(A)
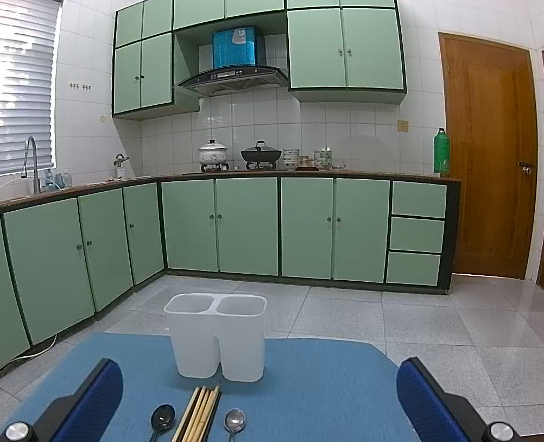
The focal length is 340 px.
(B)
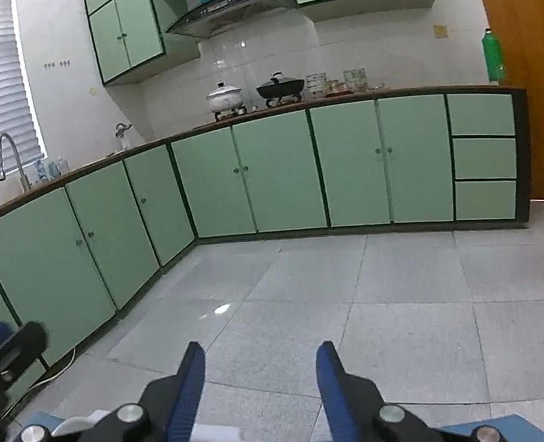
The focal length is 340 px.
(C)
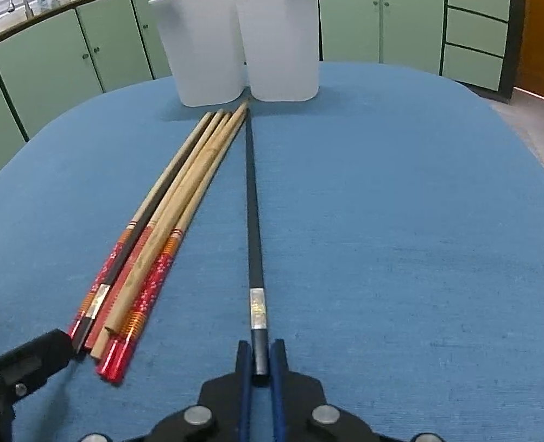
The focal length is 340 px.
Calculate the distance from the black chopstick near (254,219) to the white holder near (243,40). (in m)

0.19 meters

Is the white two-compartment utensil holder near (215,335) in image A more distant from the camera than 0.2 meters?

yes

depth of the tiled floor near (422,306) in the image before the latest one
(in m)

1.13 meters

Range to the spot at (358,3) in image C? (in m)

1.54 meters

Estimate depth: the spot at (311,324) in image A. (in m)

1.70 meters

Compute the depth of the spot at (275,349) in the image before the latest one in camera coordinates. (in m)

1.11 meters

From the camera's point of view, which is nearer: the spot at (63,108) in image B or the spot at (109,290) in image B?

the spot at (109,290) in image B

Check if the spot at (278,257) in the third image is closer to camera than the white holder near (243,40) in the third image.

yes

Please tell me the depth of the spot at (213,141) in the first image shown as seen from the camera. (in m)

2.61 meters

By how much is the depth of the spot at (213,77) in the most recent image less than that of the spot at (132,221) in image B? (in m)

1.41 meters

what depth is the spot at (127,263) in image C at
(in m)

0.16 meters

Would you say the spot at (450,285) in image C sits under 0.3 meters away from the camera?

yes

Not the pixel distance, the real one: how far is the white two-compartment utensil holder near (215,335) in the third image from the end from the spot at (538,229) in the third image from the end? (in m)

2.84 meters

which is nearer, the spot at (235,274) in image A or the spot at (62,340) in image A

the spot at (62,340) in image A

